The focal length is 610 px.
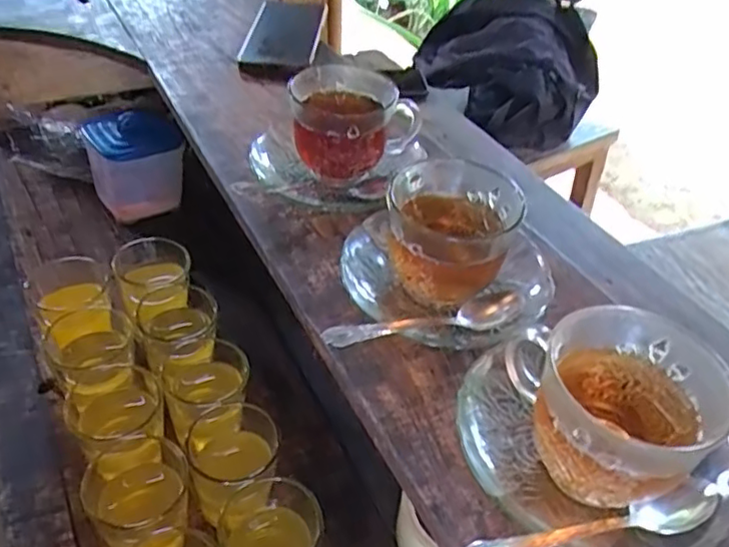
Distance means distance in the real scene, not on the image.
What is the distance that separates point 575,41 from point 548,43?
9.2 cm

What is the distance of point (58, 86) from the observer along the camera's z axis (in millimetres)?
714

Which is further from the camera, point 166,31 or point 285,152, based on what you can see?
point 166,31

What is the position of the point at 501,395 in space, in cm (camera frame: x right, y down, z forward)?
(7.8, 6.9, 34.7)

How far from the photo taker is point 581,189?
1228 millimetres

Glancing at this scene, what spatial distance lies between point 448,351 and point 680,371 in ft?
0.415

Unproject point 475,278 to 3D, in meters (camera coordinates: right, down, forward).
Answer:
(0.068, 0.003, 0.377)

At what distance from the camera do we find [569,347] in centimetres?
30.3

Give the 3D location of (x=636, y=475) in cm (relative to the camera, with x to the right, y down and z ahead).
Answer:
(11.6, 8.6, 26.0)

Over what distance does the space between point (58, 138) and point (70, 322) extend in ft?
0.984

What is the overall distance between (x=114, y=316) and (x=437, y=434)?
26.8 centimetres

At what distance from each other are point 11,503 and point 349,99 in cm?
38.5

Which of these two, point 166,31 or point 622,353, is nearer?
point 622,353

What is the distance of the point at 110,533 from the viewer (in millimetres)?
352

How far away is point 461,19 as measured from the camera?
111.6cm

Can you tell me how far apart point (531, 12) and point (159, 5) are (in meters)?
0.672

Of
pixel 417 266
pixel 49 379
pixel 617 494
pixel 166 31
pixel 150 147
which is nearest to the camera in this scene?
pixel 617 494

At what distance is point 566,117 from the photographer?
103.0 centimetres

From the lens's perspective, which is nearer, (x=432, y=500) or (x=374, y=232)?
(x=432, y=500)

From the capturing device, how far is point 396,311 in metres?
0.391

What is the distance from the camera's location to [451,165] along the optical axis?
0.390 m

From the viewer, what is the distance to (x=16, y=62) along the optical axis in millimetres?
663

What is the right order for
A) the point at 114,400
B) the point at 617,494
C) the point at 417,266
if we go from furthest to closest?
the point at 114,400, the point at 417,266, the point at 617,494
